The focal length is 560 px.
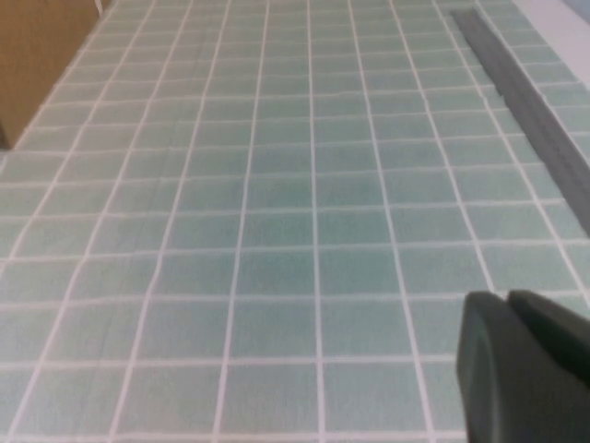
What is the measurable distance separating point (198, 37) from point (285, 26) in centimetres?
9.7

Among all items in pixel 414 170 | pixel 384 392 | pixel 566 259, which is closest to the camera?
pixel 384 392

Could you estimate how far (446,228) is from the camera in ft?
1.153

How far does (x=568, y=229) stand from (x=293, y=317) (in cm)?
18.1

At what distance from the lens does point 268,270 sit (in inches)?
13.00

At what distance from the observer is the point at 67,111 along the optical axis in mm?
499

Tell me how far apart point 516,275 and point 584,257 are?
4.4 cm

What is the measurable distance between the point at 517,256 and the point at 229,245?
17.3cm

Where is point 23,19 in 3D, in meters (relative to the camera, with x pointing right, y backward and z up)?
(-0.225, -0.477, 0.177)

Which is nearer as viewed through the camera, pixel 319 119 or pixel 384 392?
pixel 384 392

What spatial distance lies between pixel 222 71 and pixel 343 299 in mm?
320

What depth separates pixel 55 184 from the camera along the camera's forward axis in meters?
0.412

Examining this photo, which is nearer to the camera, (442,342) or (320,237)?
(442,342)

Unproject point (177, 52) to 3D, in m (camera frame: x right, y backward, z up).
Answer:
(-0.115, -0.587, 0.184)

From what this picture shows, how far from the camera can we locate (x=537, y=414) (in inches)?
2.40

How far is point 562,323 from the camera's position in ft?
0.312

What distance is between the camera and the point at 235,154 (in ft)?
1.411

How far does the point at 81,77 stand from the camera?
553 mm

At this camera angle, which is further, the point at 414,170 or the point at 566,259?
the point at 414,170

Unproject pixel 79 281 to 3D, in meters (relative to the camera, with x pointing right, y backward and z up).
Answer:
(-0.123, -0.332, -0.032)

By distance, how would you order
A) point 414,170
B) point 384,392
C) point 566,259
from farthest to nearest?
point 414,170
point 566,259
point 384,392

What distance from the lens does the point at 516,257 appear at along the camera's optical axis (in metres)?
0.329

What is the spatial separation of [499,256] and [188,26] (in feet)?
1.522
